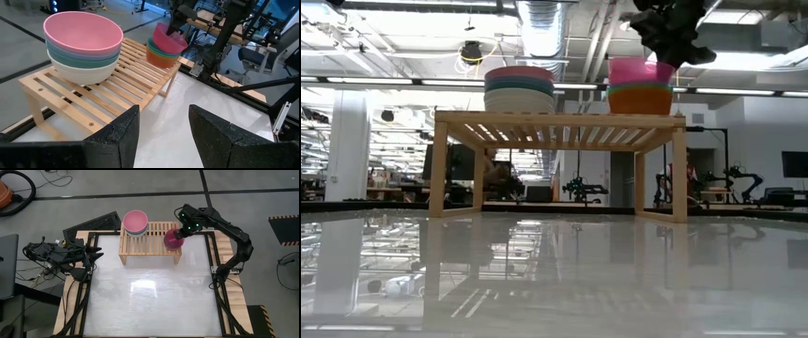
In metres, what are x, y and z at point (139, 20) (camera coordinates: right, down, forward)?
(-0.303, -1.705, 3.960)

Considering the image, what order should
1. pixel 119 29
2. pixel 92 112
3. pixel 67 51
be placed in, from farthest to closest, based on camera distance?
pixel 119 29
pixel 92 112
pixel 67 51

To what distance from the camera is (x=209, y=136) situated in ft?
0.25

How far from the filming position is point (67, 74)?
11.77 inches

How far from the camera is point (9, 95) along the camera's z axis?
4.639ft

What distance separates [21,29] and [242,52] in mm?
3486

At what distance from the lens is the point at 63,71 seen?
297mm

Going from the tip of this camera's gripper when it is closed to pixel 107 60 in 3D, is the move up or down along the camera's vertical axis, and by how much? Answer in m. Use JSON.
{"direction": "up", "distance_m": 0.069}

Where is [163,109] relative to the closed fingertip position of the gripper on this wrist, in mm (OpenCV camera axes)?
(40, 77, 505)

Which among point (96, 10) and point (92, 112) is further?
point (96, 10)

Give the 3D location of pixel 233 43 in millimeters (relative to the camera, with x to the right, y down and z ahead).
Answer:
(1032, -533, 1883)

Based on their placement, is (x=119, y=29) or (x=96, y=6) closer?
(x=119, y=29)

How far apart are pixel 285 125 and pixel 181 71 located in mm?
579

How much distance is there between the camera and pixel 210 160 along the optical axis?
77mm

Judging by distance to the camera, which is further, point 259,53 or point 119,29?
point 259,53

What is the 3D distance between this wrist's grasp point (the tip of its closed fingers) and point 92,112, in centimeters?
23.8

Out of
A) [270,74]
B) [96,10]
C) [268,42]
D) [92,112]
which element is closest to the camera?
[92,112]

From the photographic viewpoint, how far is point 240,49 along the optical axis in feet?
8.22

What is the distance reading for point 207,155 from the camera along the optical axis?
8.0 cm

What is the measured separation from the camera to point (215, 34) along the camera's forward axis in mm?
1896

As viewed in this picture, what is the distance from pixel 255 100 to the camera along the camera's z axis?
2.637 ft

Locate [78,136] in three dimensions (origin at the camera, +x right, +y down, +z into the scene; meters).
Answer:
(-0.213, 0.150, 0.439)

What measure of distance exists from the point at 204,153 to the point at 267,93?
3.36 meters

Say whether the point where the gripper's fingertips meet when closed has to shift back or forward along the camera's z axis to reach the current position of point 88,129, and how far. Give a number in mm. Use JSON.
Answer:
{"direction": "forward", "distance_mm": 171}

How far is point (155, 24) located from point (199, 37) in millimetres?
1302

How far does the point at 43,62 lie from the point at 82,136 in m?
1.88

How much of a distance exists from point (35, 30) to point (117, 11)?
7.433 feet
